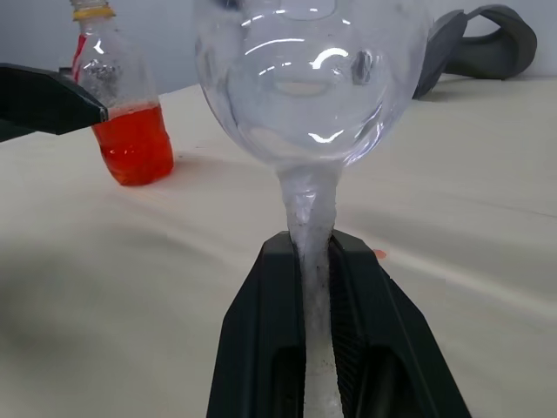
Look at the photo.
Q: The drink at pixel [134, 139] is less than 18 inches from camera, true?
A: Yep.
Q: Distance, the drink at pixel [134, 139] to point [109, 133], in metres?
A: 0.022 metres.
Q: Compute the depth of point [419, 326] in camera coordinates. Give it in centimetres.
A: 6.3 centimetres.
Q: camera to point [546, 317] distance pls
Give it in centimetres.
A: 15.5 centimetres.
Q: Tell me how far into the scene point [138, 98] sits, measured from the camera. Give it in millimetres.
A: 309 millimetres.
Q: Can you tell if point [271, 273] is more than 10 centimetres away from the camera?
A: Nope.
